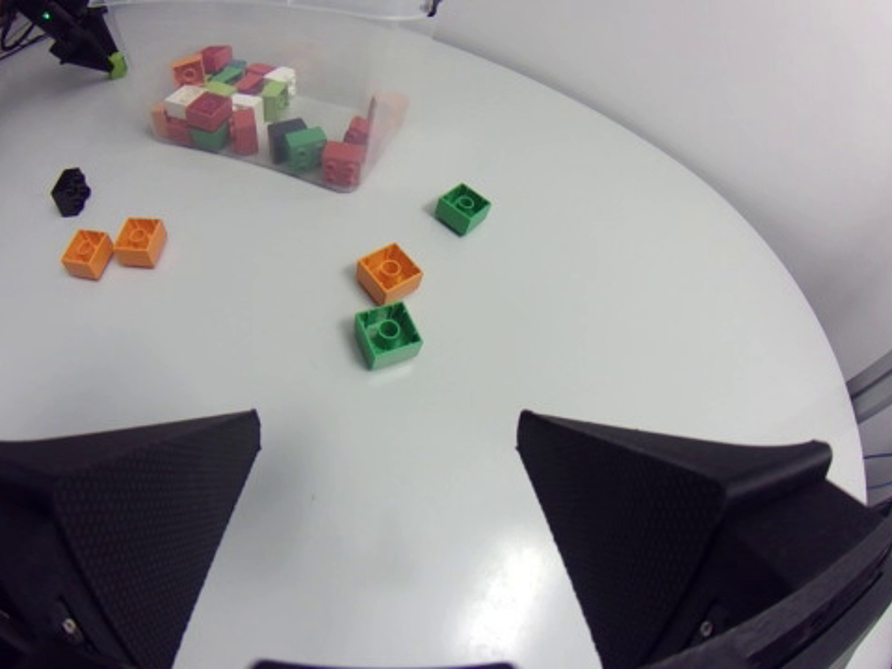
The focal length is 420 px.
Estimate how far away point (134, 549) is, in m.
0.054
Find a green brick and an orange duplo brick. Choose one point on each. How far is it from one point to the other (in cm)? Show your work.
Green brick: at (387, 333), depth ~ 26.8 cm
Orange duplo brick: at (387, 270), depth ~ 28.7 cm
Difference across the image ~ 4.2 cm
Depth difference = 28.7 - 26.8 = 1.9 cm
Distance = sqrt(difference across the image**2 + depth difference**2) = sqrt(4.2**2 + 1.9**2) = 4.6 cm
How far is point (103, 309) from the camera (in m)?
0.251
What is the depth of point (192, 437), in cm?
7.9
